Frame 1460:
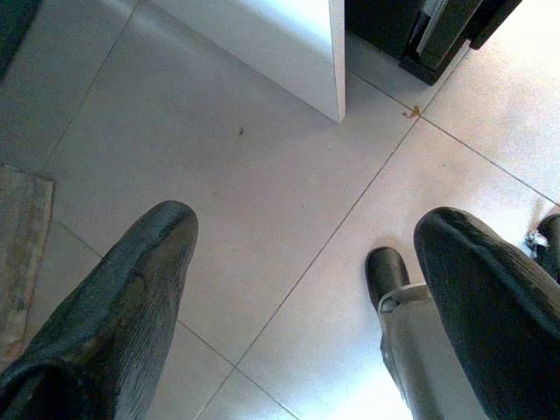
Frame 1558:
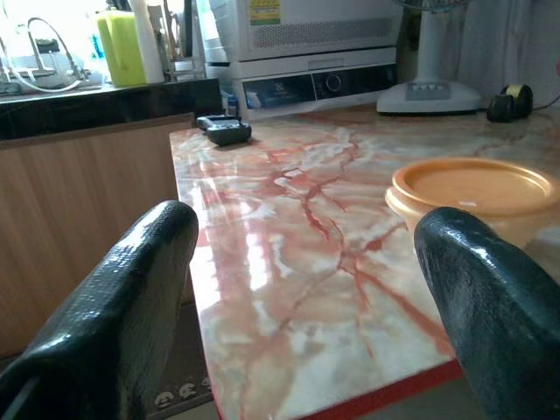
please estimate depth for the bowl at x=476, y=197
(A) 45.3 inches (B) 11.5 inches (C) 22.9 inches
(B) 11.5 inches
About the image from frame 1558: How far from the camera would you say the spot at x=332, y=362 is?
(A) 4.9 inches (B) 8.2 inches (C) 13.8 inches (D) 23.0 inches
(B) 8.2 inches
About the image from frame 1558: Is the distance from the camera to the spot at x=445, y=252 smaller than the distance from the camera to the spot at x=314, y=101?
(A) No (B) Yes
(B) Yes
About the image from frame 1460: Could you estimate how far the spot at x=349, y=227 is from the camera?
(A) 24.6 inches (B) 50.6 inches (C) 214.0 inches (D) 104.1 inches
(A) 24.6 inches
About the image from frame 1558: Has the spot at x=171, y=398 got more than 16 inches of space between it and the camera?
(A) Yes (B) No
(A) Yes
